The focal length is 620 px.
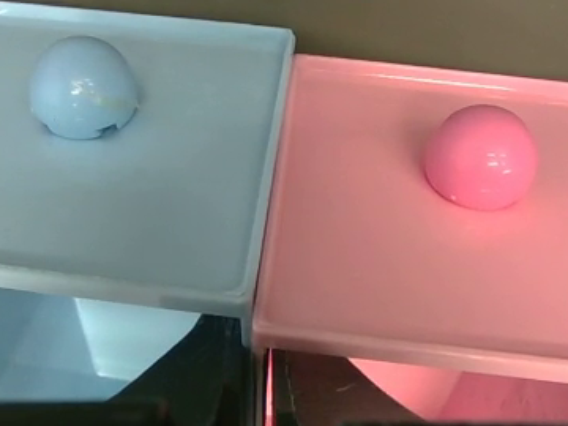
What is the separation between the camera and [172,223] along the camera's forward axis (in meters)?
0.106

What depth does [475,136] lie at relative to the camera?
115 millimetres

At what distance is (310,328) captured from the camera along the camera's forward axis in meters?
0.099

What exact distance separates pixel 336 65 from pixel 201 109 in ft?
0.130

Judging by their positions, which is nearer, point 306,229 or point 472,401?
point 306,229

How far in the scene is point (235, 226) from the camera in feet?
0.351

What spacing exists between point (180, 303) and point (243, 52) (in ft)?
0.229

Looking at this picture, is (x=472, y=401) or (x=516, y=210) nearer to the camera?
(x=516, y=210)

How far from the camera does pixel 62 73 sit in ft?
0.369

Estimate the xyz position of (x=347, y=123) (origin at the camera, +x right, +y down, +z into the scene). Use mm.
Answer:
(14, -19, 136)

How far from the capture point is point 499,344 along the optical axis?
0.100m

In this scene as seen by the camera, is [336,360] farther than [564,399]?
No

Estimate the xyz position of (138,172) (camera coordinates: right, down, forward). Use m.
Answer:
(-0.027, -0.007, 0.114)

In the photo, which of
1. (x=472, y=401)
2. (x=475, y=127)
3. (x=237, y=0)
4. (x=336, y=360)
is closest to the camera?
(x=336, y=360)

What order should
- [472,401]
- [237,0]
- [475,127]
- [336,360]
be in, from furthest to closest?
[472,401] → [237,0] → [475,127] → [336,360]

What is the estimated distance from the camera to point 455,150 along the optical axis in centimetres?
11.7

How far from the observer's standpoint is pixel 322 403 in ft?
0.257

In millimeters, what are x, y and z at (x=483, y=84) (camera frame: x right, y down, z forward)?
(47, -31, 149)

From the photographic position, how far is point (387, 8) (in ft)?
0.458

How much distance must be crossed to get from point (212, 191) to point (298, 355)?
34 millimetres

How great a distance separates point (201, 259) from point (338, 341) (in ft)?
0.085

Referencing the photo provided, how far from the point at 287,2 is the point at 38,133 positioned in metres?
0.062
